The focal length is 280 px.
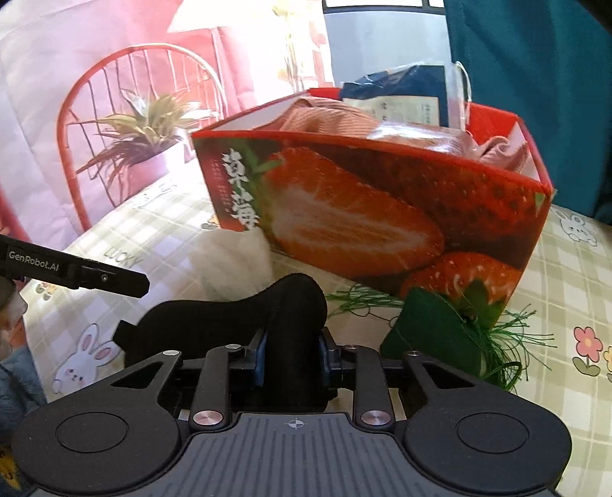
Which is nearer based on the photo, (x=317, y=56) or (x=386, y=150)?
(x=386, y=150)

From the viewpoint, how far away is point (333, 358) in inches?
3.82

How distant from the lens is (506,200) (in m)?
0.120

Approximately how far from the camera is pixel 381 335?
0.672 ft

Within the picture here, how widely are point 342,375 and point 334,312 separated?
0.452 feet

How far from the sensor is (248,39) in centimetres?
55.7

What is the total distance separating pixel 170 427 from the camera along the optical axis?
0.050 metres

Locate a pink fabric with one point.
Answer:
(318,115)

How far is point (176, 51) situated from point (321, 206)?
1.786 ft

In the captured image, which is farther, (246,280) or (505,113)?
(505,113)

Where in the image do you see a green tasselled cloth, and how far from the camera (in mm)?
(440, 337), 144 mm

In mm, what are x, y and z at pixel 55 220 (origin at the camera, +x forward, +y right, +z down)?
(392, -449, -88)

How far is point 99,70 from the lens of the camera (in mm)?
338

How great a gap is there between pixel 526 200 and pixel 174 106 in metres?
0.627

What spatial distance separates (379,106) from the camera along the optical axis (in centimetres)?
28.3

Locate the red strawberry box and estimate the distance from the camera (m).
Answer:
(363, 214), 0.192 m

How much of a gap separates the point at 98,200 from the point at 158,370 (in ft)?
1.771

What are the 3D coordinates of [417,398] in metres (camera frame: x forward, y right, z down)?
(0.069, 0.035, 0.037)

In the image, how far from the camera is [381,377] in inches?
2.92

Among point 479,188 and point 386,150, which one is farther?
point 386,150

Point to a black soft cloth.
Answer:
(214, 321)
